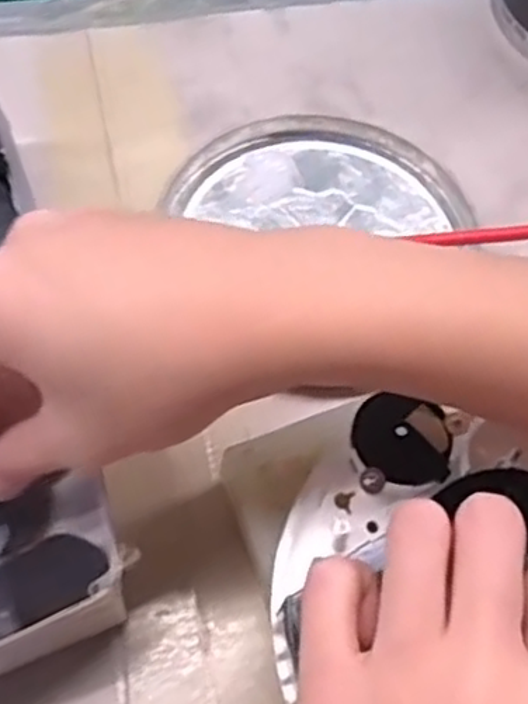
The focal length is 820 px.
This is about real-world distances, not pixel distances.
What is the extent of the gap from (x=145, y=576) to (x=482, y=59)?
0.967 ft

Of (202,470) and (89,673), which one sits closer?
(89,673)

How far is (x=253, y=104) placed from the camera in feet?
1.244

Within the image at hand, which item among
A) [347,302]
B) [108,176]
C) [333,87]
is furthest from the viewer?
[333,87]

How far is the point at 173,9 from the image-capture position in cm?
40.8

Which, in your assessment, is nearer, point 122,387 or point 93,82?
point 122,387

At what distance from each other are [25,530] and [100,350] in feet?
0.327

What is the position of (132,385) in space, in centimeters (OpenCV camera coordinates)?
(-3.1, 0.7, 20.3)

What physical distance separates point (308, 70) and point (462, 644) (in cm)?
29.0

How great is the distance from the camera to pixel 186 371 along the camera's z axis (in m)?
0.202

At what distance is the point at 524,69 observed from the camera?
0.395m

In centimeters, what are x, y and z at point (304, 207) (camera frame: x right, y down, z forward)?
(1.7, -6.2, 34.6)

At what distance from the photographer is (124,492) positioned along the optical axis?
11.18 inches

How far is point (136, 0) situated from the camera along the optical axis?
1.351ft

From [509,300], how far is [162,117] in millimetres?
226

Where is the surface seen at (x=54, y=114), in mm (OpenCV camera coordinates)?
(-91, -104, 359)

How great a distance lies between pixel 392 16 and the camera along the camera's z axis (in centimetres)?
41.6

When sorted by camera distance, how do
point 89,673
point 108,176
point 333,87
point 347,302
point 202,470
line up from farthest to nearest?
point 333,87 > point 108,176 > point 202,470 > point 89,673 > point 347,302

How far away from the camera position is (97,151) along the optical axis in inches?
13.98

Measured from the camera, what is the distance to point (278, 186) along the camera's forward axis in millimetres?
351

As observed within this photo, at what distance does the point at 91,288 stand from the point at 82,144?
0.177 m

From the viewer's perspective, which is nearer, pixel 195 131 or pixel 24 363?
pixel 24 363

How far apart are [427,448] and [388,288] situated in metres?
0.065
